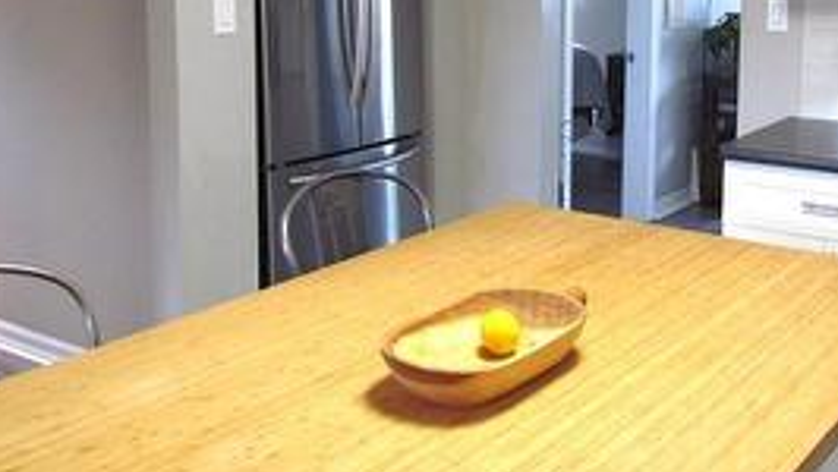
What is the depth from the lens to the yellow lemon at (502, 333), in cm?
145.9
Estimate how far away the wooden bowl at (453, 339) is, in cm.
149.4
